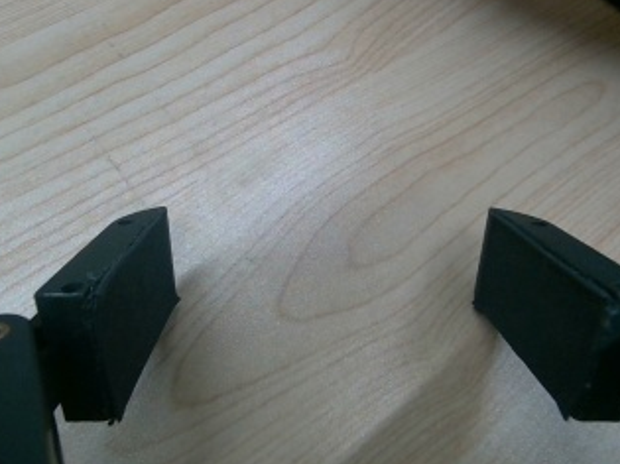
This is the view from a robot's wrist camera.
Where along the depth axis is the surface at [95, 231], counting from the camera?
0.115 meters
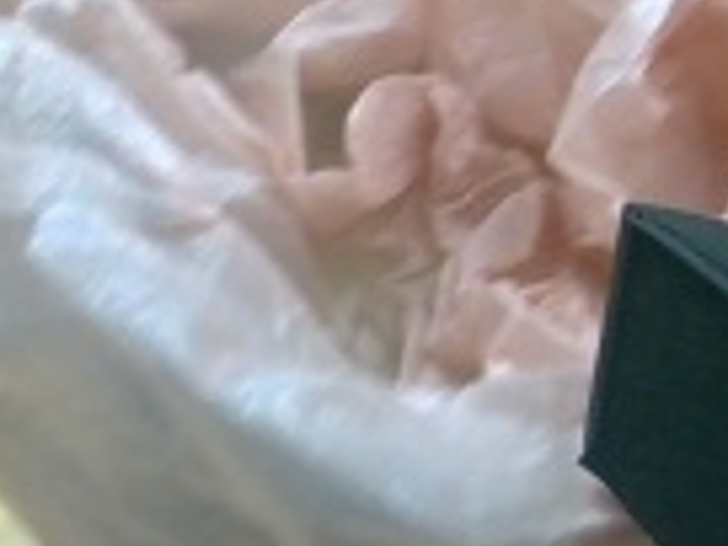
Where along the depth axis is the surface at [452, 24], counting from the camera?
0.229 meters
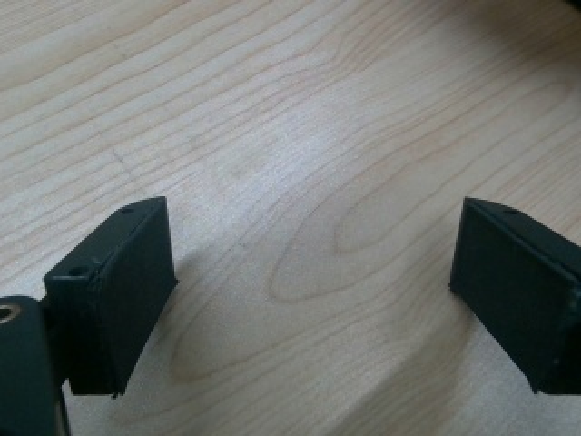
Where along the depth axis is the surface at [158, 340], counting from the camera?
0.105 meters
